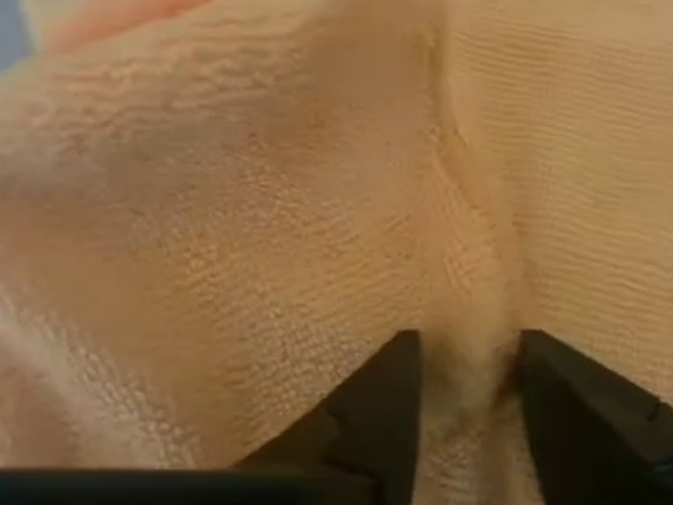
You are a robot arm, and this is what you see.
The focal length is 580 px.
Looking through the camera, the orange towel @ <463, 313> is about ten centimetres away.
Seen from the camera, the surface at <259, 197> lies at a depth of eleven centimetres.
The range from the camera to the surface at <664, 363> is eleven centimetres.
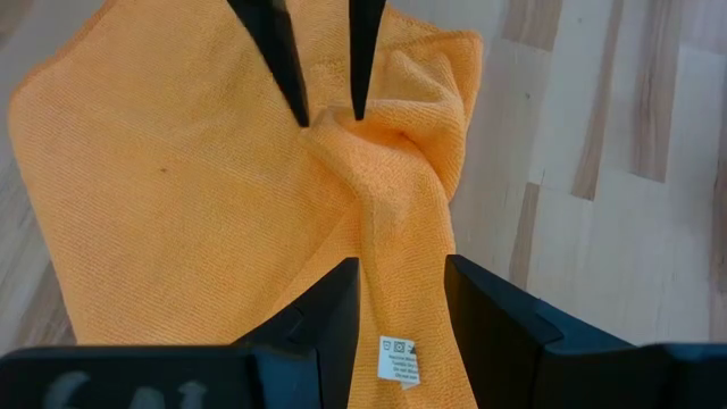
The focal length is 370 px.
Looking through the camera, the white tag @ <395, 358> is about nineteen centimetres away.
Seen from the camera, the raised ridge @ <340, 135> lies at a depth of eighteen centimetres.
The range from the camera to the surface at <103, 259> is twenty-one centimetres.
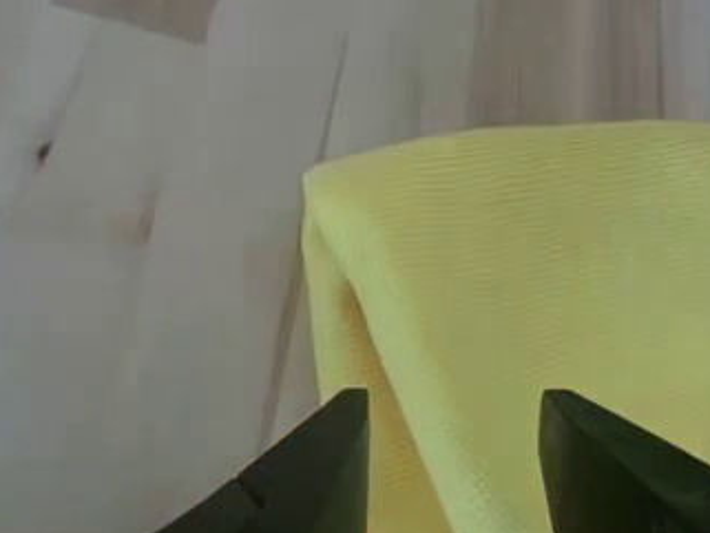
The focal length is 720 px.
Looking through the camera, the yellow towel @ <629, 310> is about twenty-one centimetres away.
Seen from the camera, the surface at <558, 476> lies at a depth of nine centimetres.
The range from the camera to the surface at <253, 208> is twenty-one centimetres.
